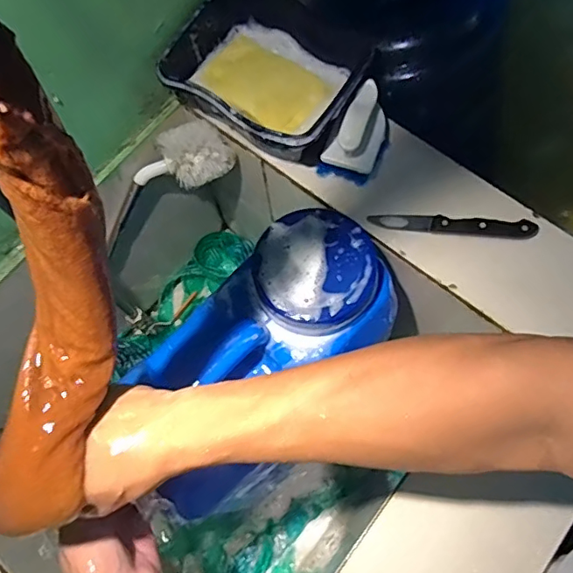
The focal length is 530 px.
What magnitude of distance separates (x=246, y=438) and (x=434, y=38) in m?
0.634

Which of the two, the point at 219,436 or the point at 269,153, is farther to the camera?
the point at 269,153

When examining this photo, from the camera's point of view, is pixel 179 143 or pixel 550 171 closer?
pixel 179 143

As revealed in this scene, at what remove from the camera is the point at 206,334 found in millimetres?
548

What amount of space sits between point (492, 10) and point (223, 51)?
0.320 meters

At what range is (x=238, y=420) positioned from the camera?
1.027 ft

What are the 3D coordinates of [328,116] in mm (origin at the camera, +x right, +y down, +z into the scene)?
(44, -177, 554)

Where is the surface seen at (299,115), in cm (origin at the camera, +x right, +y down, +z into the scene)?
(1.5, -19.6, 60.7)

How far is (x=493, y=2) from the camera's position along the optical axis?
609 mm

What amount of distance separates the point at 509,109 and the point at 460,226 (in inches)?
8.78

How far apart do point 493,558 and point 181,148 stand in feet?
1.786

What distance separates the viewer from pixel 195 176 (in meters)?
0.651

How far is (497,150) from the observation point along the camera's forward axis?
750 mm

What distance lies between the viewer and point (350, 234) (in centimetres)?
51.4

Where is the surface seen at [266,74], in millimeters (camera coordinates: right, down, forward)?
(-23, -242, 605)

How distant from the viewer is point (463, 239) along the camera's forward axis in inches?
22.63

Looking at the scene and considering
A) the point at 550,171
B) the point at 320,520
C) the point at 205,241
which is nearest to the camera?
the point at 550,171

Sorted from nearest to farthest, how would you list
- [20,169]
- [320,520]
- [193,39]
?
[20,169] → [193,39] → [320,520]

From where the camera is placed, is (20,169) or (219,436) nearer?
(20,169)

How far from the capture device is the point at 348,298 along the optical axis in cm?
49.2

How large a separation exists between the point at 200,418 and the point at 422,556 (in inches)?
12.05

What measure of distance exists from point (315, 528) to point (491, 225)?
532 mm

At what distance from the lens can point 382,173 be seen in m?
0.614
